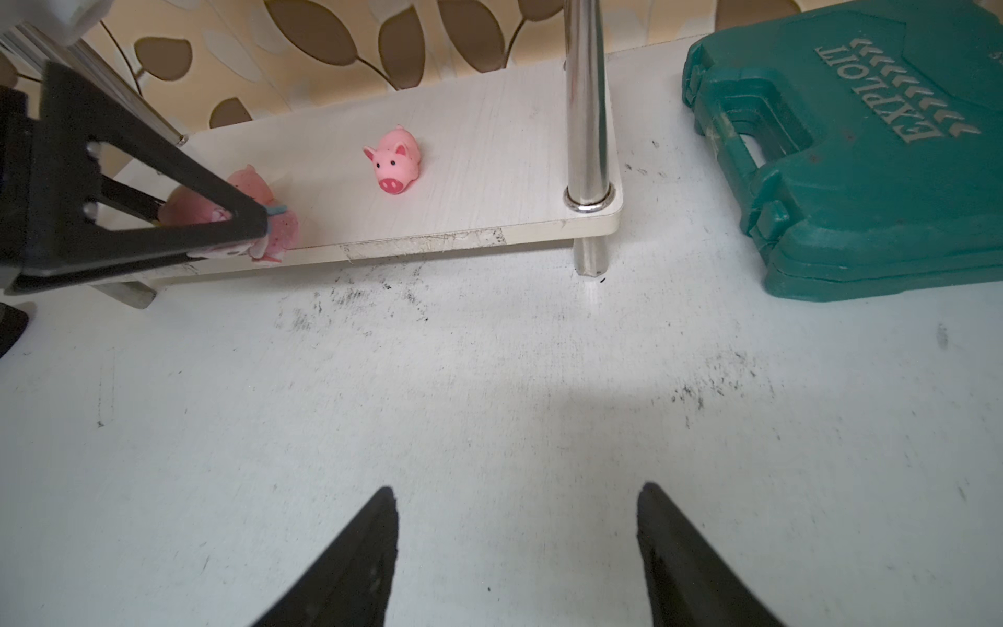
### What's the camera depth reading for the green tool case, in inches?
~8.9 inches

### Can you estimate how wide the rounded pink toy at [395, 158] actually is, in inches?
~1.5 inches

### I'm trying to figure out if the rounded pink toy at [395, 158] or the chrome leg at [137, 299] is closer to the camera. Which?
The rounded pink toy

